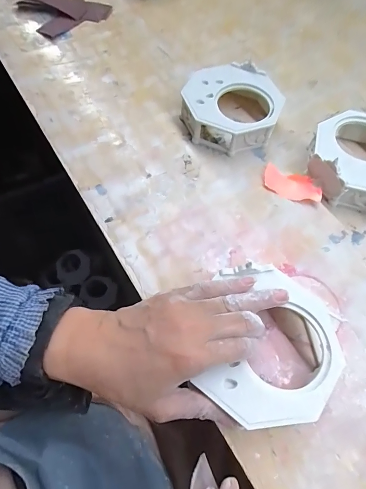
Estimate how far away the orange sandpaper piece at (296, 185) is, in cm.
36.1
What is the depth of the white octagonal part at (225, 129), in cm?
39.8
